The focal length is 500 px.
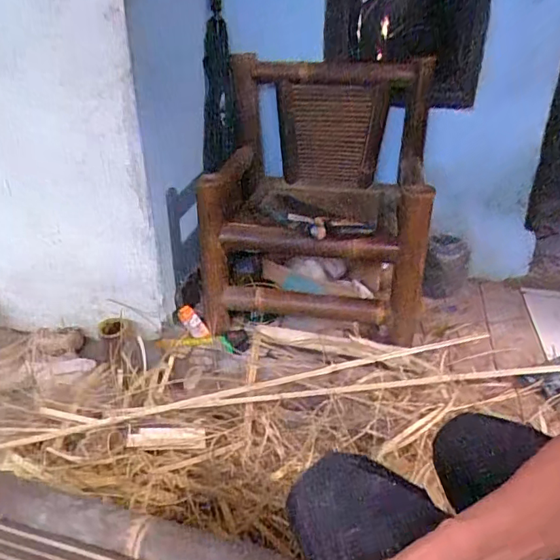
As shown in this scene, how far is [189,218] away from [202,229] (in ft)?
0.159

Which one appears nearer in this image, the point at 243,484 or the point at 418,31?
the point at 243,484

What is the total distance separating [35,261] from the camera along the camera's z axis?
1.404m

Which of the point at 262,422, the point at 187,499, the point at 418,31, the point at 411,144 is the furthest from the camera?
the point at 411,144

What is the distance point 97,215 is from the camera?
1.250 metres

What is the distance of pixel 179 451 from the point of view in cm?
103.6

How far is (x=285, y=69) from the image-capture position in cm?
141.2

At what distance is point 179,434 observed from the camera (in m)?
1.066

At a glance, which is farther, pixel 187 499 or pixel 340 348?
pixel 340 348

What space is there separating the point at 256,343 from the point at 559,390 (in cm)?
77.1

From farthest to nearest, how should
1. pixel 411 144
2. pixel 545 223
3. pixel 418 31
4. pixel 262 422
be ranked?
pixel 545 223
pixel 411 144
pixel 418 31
pixel 262 422

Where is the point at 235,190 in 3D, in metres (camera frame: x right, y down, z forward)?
(-0.129, -0.257, 1.435)

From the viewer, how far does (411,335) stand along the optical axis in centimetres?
144.0

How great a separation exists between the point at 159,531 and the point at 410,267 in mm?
1125

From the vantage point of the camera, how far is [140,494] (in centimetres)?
91.4

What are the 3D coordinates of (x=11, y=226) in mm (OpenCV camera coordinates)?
(-727, -144, 1351)

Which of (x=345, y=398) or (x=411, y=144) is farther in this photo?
(x=411, y=144)

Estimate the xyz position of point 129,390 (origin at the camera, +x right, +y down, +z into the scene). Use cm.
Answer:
(-35.9, 26.3, 119.2)

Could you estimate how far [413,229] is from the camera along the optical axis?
1.526 m

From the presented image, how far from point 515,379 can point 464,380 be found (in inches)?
5.16

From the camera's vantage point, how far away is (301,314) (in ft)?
4.669

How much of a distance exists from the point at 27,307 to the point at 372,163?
1.145 m

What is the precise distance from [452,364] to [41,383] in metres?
1.045
